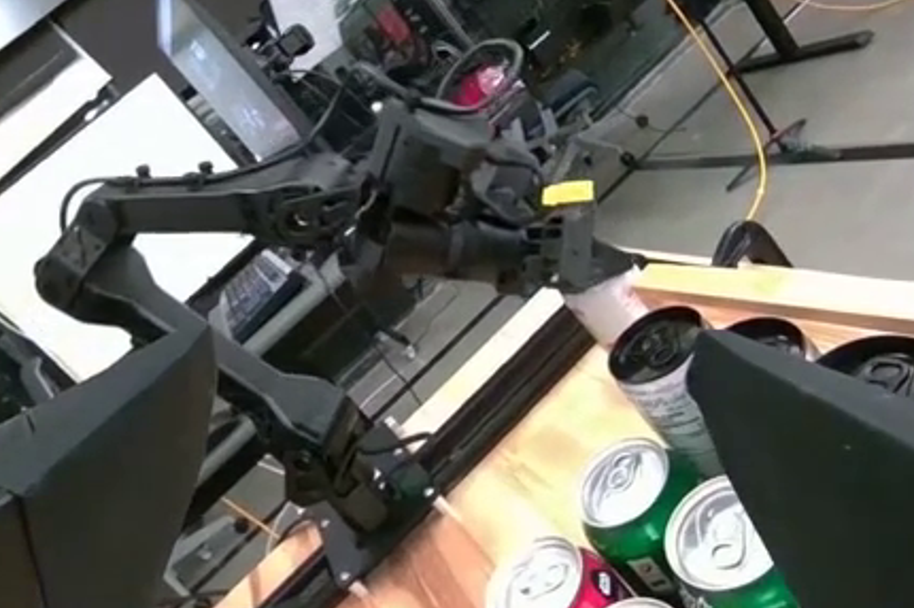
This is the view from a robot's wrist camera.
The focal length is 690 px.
<question>If the Spindrift can located at (895,362) is struck on the side facing toward the red can located at (555,583), which way does it get knocked from the camera's view, right or left?</question>
<answer>right</answer>
<question>If a pan meant to centre the Spindrift can located at (895,362) went the wrong way, which edge of the view would the Spindrift can located at (895,362) drift toward, right or left?</question>
<answer>right</answer>
<question>If a loop walks image rows from top to bottom, which of the Spindrift can located at (895,362) or the silver lid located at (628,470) does it hit first?</question>
<answer>the Spindrift can</answer>
<question>For a loop over y counting up from 0 in top-left-origin pixel coordinates, which is reached first, the silver lid or the red can located at (555,583)?</question>
<answer>the silver lid</answer>
<question>To bring the silver lid and the gripper together by moving only the silver lid, which way should it go in the camera view: right or left?</question>
<answer>left</answer>
